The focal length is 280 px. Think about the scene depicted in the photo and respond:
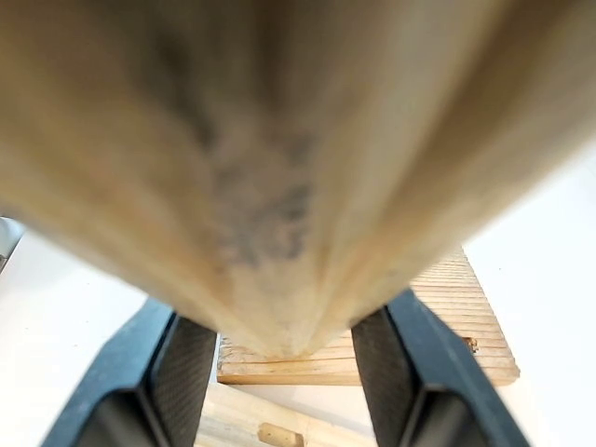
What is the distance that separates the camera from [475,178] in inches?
1.81

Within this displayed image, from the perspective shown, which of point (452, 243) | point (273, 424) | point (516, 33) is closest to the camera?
point (516, 33)

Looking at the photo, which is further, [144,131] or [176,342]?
[176,342]

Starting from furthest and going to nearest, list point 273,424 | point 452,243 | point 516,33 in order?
point 273,424 > point 452,243 > point 516,33

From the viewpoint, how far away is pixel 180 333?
0.067 metres

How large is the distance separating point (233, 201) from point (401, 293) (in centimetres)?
5.0

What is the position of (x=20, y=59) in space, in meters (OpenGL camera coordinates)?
(-0.034, 0.023, -0.034)

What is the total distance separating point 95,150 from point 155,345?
0.041m

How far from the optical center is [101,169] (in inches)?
1.65

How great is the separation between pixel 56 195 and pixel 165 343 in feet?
0.117

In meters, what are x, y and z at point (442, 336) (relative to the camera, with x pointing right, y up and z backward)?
(0.033, -0.021, -0.063)

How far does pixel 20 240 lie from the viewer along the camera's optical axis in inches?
9.29

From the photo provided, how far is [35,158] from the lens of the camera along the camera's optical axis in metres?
0.041

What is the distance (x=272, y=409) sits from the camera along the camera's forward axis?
169 mm

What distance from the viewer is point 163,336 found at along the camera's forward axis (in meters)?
0.063

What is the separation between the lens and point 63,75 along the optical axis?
35 millimetres

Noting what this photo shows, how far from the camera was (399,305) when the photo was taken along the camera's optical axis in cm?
6.9

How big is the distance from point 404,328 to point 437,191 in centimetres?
3.3

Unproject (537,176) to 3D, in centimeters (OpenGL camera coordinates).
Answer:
(4.2, 1.1, -4.8)

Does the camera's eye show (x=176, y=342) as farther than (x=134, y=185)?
Yes

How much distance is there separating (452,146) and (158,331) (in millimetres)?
67

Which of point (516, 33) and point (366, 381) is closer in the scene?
point (516, 33)
